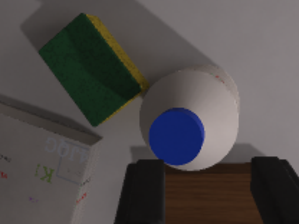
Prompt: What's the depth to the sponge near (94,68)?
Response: 34.0 cm.

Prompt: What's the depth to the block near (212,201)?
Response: 34.1 cm.

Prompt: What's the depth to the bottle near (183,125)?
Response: 20.4 cm.

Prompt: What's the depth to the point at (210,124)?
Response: 22.5 cm.

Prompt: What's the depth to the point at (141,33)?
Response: 36.2 cm.

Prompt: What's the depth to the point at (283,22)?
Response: 32.8 cm.

